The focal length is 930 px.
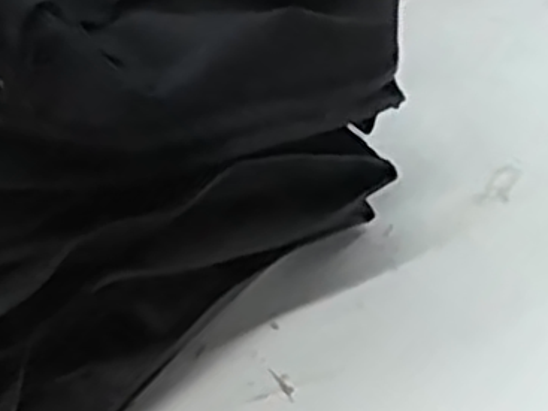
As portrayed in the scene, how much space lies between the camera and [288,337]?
464 mm

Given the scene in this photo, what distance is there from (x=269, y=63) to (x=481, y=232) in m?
0.16

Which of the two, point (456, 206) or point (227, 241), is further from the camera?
point (456, 206)

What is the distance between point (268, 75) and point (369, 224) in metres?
0.12

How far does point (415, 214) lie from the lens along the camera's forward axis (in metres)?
0.52

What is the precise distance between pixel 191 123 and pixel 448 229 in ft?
0.56

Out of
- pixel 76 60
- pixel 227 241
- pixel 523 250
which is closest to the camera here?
pixel 76 60

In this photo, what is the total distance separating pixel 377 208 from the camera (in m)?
0.52

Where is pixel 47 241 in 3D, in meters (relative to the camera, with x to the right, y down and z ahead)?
(-0.105, 0.017, 0.423)

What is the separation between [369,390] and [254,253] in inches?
3.30

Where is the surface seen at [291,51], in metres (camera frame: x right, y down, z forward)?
(0.008, -0.073, 0.440)

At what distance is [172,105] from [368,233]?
154 millimetres

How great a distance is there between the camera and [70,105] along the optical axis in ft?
1.31

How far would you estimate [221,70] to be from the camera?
41.9 centimetres

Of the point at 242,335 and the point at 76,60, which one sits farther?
the point at 242,335

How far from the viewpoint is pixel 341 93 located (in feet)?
1.53

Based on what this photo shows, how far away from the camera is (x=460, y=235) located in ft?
1.68

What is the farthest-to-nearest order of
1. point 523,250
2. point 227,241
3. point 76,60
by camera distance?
point 523,250 > point 227,241 > point 76,60

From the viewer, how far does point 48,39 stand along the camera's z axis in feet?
1.30

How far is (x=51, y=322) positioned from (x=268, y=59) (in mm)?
158

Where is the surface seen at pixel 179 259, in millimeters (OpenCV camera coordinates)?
(-45, 26, 441)

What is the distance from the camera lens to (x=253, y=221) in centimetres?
45.2

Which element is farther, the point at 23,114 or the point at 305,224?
the point at 305,224
